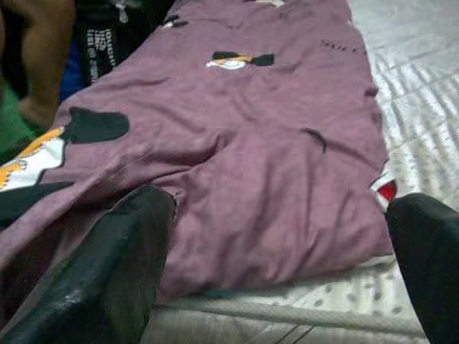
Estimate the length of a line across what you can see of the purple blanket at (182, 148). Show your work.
Actual size ≈ 43.7 cm
Endpoints: (18, 156), (382, 140)
Apparent size = √((382 − 18)² + (156 − 140)²) = 364 px
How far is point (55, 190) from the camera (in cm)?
32.4
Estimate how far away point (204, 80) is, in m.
0.536
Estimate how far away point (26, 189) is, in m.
0.334
